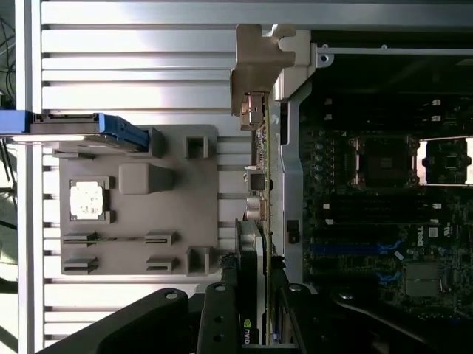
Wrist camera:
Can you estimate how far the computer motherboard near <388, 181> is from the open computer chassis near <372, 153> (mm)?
43 millimeters
